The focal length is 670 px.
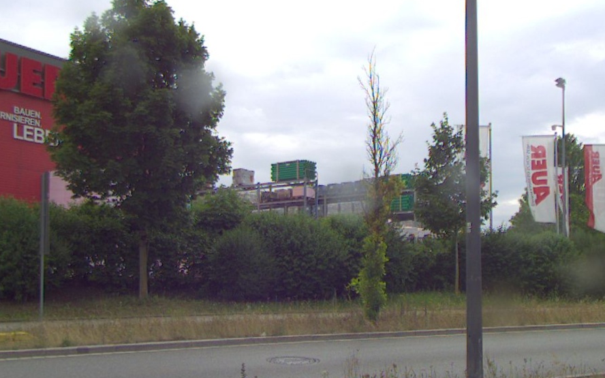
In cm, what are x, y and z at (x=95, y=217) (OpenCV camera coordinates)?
(-663, 89, 2122)

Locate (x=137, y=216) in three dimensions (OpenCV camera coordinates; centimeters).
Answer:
(-464, 74, 1872)

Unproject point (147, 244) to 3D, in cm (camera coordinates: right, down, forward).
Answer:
(-496, 170, 2122)

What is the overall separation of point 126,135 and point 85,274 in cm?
642

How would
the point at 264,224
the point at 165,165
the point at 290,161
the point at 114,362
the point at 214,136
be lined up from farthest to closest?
1. the point at 290,161
2. the point at 264,224
3. the point at 214,136
4. the point at 165,165
5. the point at 114,362

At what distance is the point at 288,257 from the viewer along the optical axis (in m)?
21.4

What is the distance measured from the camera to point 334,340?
11265mm

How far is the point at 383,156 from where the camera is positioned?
596 inches

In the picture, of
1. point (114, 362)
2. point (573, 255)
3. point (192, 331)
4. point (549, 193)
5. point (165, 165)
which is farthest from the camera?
point (549, 193)

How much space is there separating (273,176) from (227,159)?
1560cm

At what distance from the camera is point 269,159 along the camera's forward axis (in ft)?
118

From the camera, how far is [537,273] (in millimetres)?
25935

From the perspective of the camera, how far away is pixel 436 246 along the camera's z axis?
2717 centimetres

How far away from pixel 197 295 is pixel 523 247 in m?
13.5

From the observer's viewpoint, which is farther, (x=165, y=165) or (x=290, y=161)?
(x=290, y=161)

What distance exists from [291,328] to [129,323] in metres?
2.93

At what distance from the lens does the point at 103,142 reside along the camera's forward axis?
18.2 metres

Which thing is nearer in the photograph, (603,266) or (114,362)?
(114,362)

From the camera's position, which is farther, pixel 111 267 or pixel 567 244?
pixel 567 244

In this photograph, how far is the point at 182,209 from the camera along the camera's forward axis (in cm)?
1965

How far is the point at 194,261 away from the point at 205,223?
1613mm

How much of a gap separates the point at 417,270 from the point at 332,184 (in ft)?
49.2

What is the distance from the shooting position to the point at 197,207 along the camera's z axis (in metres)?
24.2
